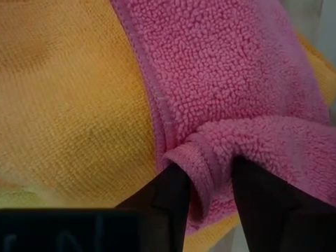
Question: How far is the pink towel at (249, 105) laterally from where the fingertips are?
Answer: 0.018m to the right

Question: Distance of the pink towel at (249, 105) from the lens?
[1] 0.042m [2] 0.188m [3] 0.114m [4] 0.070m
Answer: 3

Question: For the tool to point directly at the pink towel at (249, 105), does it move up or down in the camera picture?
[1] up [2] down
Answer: 1

